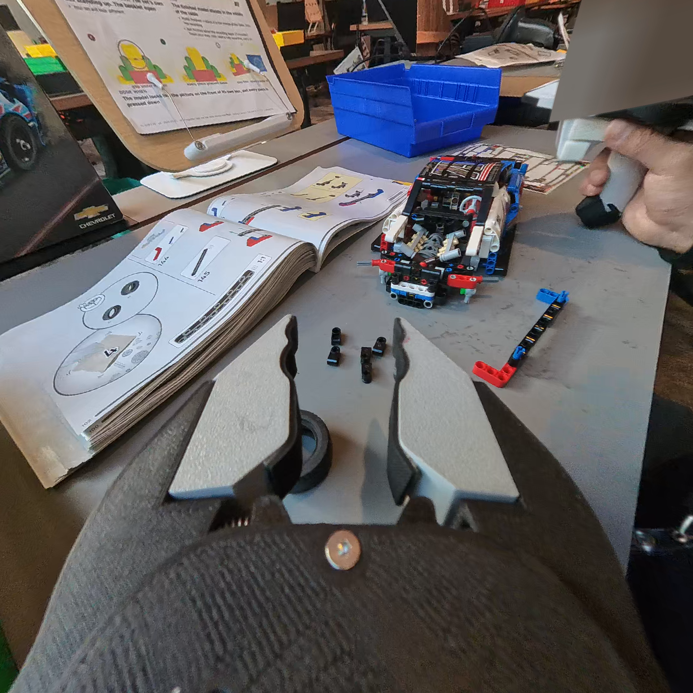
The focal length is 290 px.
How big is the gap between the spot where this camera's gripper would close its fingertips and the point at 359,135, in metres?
0.65

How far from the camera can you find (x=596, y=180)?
29.8 cm

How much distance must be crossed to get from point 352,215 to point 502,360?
0.26 metres

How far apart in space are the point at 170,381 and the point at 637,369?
0.34 meters

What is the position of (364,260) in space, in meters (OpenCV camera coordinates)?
(0.020, -0.096, 0.324)

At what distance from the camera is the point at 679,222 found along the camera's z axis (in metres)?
0.27

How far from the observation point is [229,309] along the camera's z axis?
23.8cm

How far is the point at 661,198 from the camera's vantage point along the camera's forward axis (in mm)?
262

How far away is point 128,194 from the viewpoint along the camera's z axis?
0.51 metres

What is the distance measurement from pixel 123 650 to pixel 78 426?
193 mm

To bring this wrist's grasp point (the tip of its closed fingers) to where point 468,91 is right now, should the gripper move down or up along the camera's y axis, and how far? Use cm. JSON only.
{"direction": "up", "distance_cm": 49.7}

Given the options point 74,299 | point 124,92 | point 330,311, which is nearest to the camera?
point 330,311

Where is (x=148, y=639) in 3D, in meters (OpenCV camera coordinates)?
(-0.028, 0.041, 0.041)

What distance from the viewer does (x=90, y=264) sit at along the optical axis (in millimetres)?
355

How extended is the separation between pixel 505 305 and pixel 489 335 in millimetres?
44

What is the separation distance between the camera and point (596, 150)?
0.49 metres

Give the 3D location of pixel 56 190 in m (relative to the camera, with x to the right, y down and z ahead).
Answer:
(-0.373, -0.201, 0.374)

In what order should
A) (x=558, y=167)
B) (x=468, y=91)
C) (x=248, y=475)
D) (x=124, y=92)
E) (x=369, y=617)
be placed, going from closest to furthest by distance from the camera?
(x=369, y=617), (x=248, y=475), (x=124, y=92), (x=558, y=167), (x=468, y=91)

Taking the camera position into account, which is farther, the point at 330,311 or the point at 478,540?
the point at 330,311

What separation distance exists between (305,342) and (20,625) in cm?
21.0

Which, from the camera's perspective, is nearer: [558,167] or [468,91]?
[558,167]

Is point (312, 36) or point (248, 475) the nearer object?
point (248, 475)

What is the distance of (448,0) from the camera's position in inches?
102.34

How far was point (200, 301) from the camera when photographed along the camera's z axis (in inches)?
9.99

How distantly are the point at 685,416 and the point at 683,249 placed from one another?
0.16 m

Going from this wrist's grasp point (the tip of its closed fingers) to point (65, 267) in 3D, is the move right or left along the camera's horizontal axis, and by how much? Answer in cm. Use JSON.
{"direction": "left", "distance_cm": 34.3}

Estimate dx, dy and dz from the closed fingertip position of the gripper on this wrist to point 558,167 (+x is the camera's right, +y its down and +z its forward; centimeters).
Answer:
(33.4, -26.7, 30.5)
